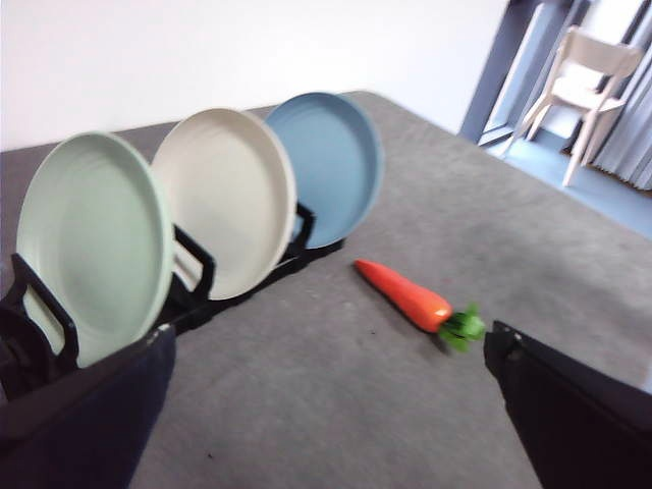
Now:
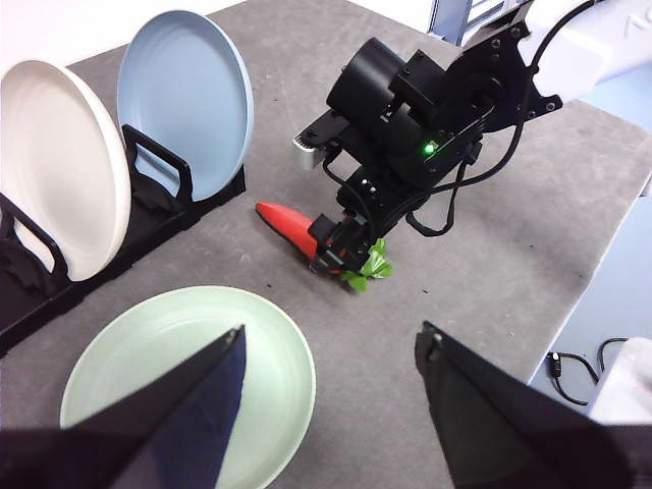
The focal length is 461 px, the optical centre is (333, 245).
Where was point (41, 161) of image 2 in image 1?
[196, 192]
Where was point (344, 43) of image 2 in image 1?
[411, 142]
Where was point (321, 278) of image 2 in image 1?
[418, 336]
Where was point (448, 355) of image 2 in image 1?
on the gripper
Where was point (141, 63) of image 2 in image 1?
[281, 128]
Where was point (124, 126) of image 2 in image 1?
hidden
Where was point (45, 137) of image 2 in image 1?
[208, 172]
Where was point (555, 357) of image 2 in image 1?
hidden
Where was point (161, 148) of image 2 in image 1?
hidden
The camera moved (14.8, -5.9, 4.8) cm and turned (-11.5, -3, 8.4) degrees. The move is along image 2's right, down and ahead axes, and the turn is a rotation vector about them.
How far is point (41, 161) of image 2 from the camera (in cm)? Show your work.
Match in image 1: (196, 192)
Lens distortion: small
Without the rotation = (196, 192) rotated by (11.5, 3, -8.4) degrees = (204, 116)
Disparity in x = 204 - 41 = 163 px
Pixels from centre = 204 - 333 = -129 px
Depth = (focal length × move right - pixels from centre × move ahead) / disparity = (461 × 14.8 - (-129) × 4.8) / 163 = (6822.8 - (-619.2)) / 163 = 7442 / 163 = 45.7 cm
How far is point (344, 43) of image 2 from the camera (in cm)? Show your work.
Match in image 1: (411, 142)
Lens distortion: small
Without the rotation = (411, 142) rotated by (11.5, 3, -8.4) degrees = (418, 24)
Disparity in x = 418 - 344 = 74 px
Pixels from centre = 418 - 333 = 85 px
Depth = (focal length × move right - pixels from centre × move ahead) / disparity = (461 × 14.8 - 85 × 4.8) / 74 = (6822.8 - 408) / 74 = 6414.8 / 74 = 86.7 cm
